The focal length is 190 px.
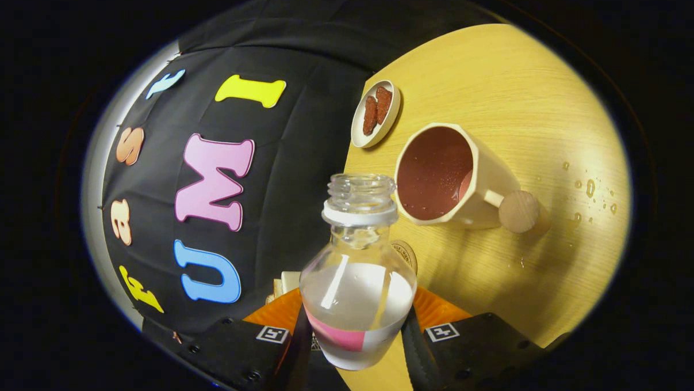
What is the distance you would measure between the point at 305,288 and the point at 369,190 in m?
0.07

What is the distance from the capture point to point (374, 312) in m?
0.07

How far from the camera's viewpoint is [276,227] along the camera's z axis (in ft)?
2.09

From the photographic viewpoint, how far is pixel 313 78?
2.193ft

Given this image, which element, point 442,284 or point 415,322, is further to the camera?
point 442,284

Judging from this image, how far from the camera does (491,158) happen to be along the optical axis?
10.9 cm

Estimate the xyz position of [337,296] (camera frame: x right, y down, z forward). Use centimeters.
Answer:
(-0.5, 5.5, 7.7)

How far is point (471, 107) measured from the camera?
0.678ft

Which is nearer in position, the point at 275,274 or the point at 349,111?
the point at 275,274

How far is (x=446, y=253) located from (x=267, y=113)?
2.466ft

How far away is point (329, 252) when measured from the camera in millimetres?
91

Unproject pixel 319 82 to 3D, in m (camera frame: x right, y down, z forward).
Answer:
(-0.129, -0.570, 0.678)

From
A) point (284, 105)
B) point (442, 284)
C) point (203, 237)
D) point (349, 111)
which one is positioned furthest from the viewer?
point (349, 111)

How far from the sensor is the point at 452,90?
241 mm

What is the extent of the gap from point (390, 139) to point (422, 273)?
0.32m

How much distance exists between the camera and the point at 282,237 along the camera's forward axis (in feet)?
2.11

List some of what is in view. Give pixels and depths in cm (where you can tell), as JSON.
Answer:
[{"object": "cup", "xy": [446, 176], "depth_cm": 19.3}, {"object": "table", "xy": [503, 90]}, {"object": "bottle", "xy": [357, 280], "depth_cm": 7.9}]

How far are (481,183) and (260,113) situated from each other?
2.466ft
